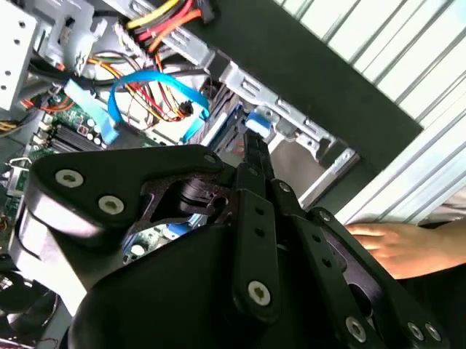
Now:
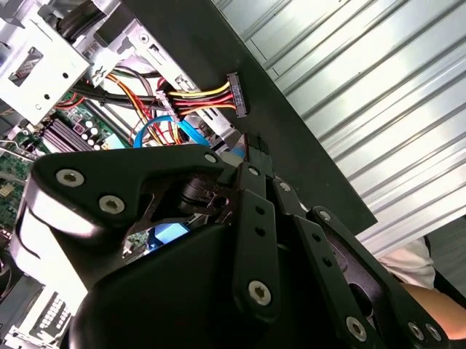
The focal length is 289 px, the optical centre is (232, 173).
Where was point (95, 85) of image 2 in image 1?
[79, 73]
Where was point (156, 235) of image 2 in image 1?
hidden
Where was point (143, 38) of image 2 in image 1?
out of view
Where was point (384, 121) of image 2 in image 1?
[408, 36]
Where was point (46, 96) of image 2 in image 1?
[7, 73]
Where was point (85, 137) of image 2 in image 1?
[91, 137]
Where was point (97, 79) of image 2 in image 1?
[80, 66]
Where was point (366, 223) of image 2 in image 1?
[409, 134]
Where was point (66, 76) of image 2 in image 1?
[18, 42]
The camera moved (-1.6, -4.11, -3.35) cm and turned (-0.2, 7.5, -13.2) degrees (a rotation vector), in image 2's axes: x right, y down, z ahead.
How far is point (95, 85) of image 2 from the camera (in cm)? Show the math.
Same point in image 1: (79, 73)
Lens distortion: small
Corrected for the turn = (79, 73) rotated by (0.2, -7.5, 13.2) degrees = (57, 25)
Shift in y = 25 − 85 = -60 px
Pixels from centre = 25 − 173 = -148 px
Depth = (focal length × move down − pixels from centre × move ahead) / shift = (289 × (-4.11) − (-148) × (-3.35)) / (-60) = (-1187.79 − 495.8) / (-60) = -1683.59 / (-60) = 28.1 cm
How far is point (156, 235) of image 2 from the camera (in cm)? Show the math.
Same point in image 1: hidden, so can't triangulate
Estimated depth ≈ 25.0 cm
